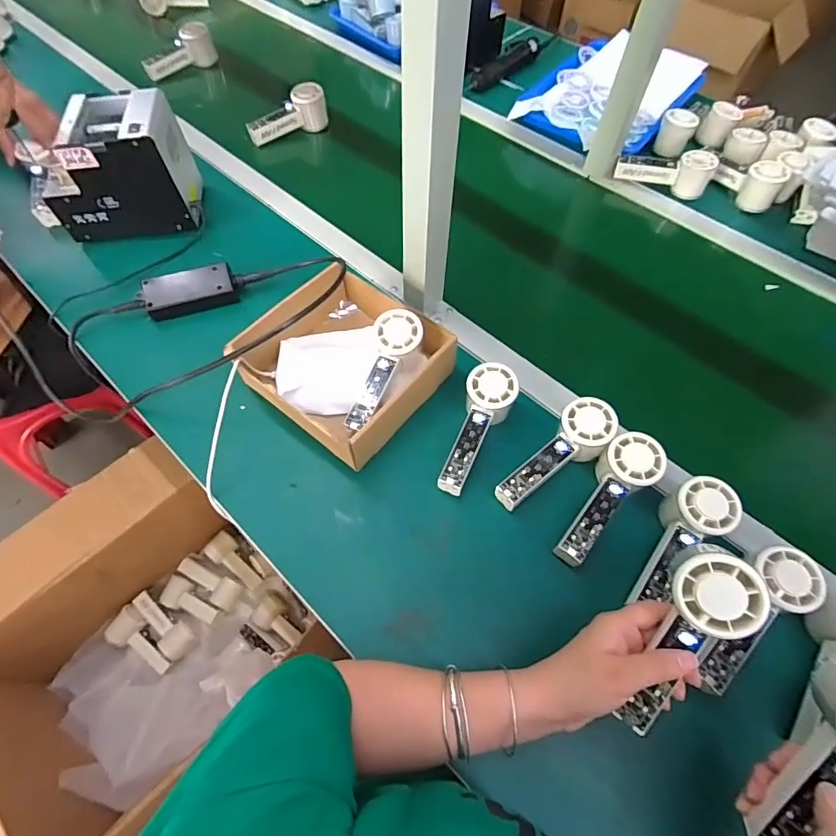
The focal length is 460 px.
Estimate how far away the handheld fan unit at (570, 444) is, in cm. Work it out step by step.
Edge pixels: (607, 402), (512, 511)
Actual span ≈ 15.9 cm
Span in pixels = √((607 − 512)² + (511 − 402)²) = 145 px
Depth = focal length × actual span / span in pixels = 460 × 15.9 / 145 = 50.4 cm
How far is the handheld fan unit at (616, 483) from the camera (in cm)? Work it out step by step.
Edge pixels: (657, 441), (553, 553)
Actual span ≈ 16.2 cm
Span in pixels = √((657 − 553)² + (553 − 441)²) = 153 px
Depth = focal length × actual span / span in pixels = 460 × 16.2 / 153 = 48.7 cm
